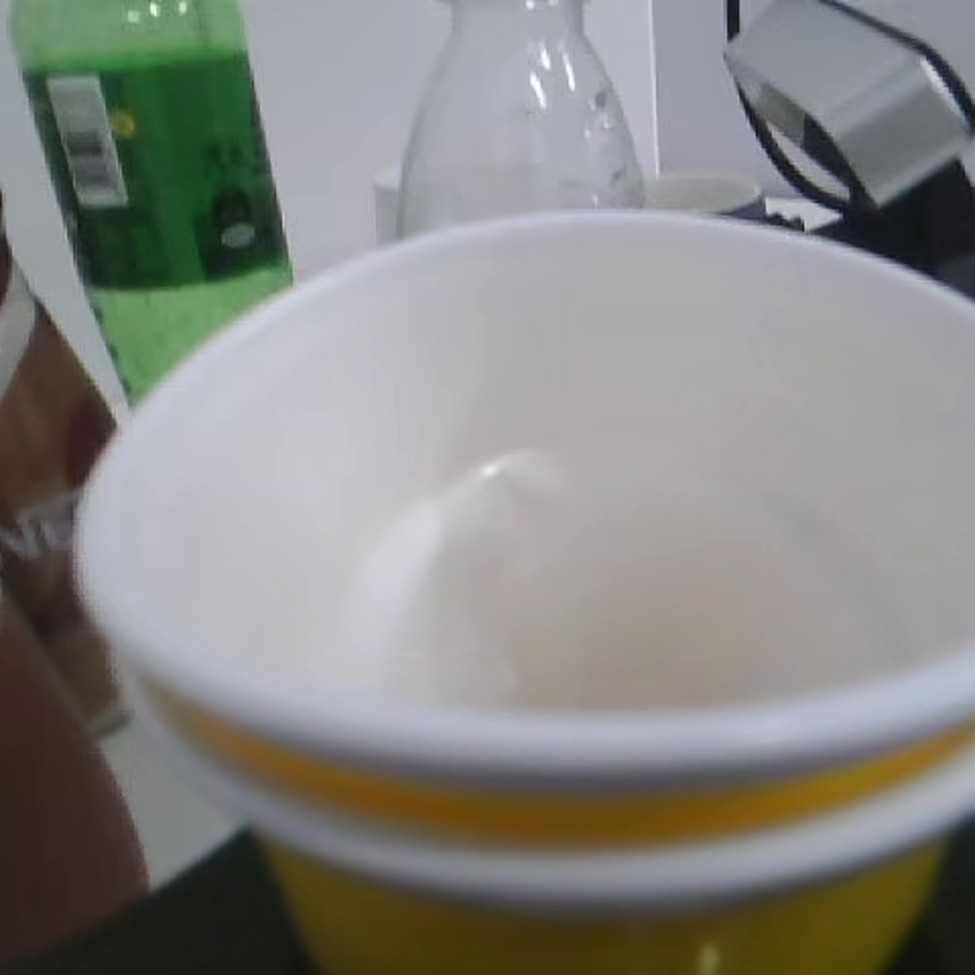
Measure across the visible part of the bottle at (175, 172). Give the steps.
True size ≈ 5.7 cm
Edges: (61, 205), (264, 148)
Size in the image = √((264 − 61)² + (205 − 148)²) = 211 px
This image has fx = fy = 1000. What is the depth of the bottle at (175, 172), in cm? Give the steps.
Depth = focal length × true size / size in the image = 1000 × 5.7 / 211 = 27.0 cm
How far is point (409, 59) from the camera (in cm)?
56.0
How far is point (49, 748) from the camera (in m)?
0.156
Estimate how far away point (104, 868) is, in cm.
16.5
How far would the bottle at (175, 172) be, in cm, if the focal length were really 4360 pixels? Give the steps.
Depth = focal length × true size / size in the image = 4360 × 5.7 / 211 = 117.8 cm
